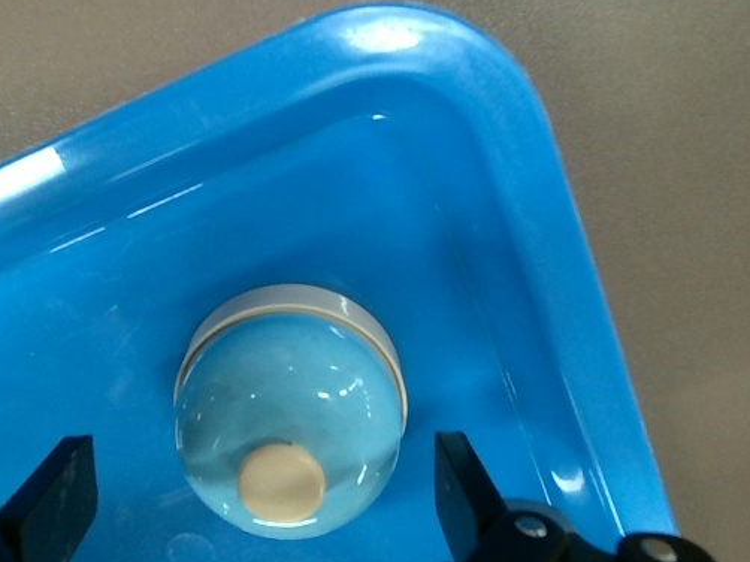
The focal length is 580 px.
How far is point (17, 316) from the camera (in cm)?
16.6
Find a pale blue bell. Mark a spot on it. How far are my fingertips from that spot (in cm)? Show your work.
Where the fingertips would meet: pixel (263, 444), depth ~ 16.4 cm
Pale blue bell: pixel (287, 413), depth ~ 13.1 cm
Ahead = object depth - fingertip depth = 13.1 - 16.4 = -3.3 cm
Right of the fingertips ~ 0.8 cm
Down from the fingertips ~ -1.9 cm
Total distance = sqrt(ahead**2 + right**2 + down**2) = sqrt((-3.3)**2 + 0.8**2 + (-1.9)**2) = 3.9 cm
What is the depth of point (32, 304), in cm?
16.4
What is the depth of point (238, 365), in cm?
13.6
